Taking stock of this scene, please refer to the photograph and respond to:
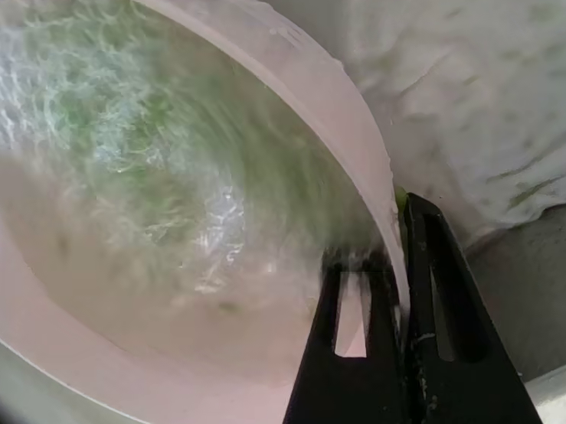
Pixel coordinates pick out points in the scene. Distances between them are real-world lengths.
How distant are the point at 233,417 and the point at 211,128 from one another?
85 millimetres

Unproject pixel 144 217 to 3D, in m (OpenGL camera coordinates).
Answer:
(-0.041, -0.002, -0.155)

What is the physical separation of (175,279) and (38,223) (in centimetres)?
4.1

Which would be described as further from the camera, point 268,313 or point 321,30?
point 321,30

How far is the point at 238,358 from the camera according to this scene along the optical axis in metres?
0.16

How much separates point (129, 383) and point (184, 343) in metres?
0.02

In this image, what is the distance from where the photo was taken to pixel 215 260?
0.16 metres

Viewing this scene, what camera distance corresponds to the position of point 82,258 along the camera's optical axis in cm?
15.4

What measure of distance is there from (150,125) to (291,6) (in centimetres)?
33.0

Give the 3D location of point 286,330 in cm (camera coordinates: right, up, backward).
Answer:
(0.1, -3.7, -15.4)

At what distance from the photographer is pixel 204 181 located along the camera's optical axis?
0.487ft

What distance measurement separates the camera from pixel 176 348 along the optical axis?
0.522ft

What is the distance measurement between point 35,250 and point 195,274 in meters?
0.04

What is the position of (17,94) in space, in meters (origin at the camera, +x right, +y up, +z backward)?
(-0.065, 0.029, -0.131)

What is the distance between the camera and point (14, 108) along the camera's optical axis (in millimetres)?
133

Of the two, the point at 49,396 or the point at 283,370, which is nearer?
the point at 283,370

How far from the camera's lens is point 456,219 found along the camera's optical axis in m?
0.48

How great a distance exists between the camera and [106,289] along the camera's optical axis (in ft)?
0.52

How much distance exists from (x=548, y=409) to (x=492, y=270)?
0.559 ft

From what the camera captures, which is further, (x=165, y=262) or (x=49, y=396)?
(x=49, y=396)

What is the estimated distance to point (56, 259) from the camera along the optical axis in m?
0.15
